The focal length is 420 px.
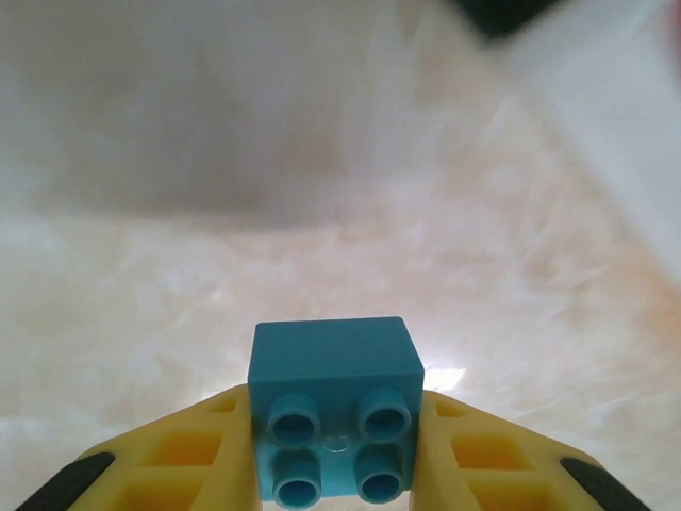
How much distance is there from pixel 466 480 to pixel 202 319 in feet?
0.338

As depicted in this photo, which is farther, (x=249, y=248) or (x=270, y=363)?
(x=249, y=248)

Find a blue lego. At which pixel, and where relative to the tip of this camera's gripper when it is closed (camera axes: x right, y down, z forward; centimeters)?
(335, 421), offset (0.0, -0.5, -1.9)

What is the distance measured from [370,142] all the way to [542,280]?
8.8 cm

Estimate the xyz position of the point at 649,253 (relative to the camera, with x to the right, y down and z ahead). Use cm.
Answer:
(12.8, -0.2, 16.8)

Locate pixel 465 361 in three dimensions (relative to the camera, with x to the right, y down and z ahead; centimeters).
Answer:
(5.2, 4.1, 16.6)

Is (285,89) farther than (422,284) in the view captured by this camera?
No

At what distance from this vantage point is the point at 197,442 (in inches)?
2.80

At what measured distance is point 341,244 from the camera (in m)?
0.141

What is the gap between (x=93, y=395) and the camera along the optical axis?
0.459ft

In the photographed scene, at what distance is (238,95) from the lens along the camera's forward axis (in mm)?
121

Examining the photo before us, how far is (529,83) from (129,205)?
13.3cm

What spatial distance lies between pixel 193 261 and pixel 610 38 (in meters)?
0.156

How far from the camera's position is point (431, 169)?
0.140m

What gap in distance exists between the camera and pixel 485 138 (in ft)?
0.459

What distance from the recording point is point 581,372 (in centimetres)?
18.0

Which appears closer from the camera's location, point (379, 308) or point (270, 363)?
point (270, 363)

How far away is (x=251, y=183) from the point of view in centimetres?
13.0
